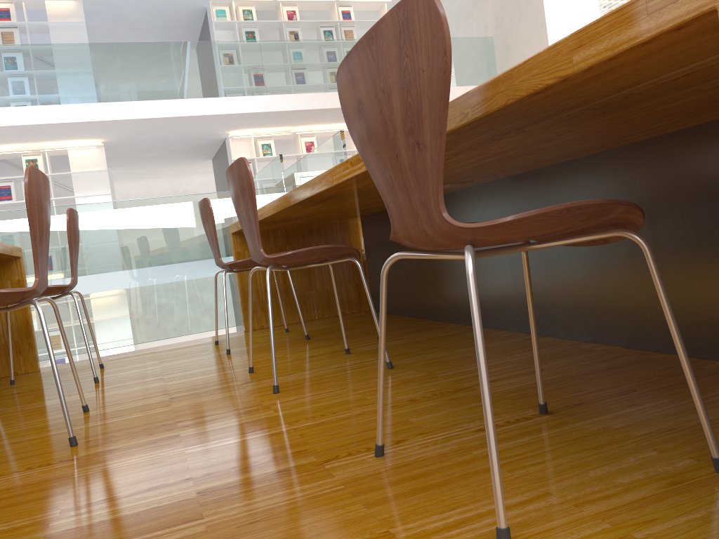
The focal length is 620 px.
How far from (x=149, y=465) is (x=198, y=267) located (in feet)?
7.46

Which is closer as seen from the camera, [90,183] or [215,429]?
[215,429]

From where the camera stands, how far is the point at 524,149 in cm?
146

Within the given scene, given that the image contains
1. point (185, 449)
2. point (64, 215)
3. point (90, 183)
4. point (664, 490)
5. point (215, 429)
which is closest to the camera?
point (664, 490)

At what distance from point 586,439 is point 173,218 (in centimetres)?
278

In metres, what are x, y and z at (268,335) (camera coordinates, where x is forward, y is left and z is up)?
(3.21, 0.47, -0.34)

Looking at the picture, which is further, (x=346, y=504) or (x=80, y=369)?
(x=80, y=369)

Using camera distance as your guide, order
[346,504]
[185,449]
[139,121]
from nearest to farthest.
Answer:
[346,504] < [185,449] < [139,121]

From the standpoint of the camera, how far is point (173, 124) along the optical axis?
8264mm

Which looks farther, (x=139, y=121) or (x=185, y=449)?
(x=139, y=121)

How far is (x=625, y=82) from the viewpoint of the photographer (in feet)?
2.80

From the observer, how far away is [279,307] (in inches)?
140

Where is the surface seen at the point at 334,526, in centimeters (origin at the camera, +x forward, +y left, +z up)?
(87, 3, -36)

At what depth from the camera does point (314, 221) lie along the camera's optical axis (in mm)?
3379

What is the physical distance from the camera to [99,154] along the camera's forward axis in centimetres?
867

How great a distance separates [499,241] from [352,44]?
8.55m

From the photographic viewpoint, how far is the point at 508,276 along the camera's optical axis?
2.25 meters

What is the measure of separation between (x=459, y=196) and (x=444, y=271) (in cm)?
37

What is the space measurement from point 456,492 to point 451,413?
1.37 ft

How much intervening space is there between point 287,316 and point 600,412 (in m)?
2.53

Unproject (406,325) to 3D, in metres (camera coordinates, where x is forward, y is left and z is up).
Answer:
(2.86, -0.22, -0.26)

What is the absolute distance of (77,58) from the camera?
758 centimetres

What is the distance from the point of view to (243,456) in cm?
125
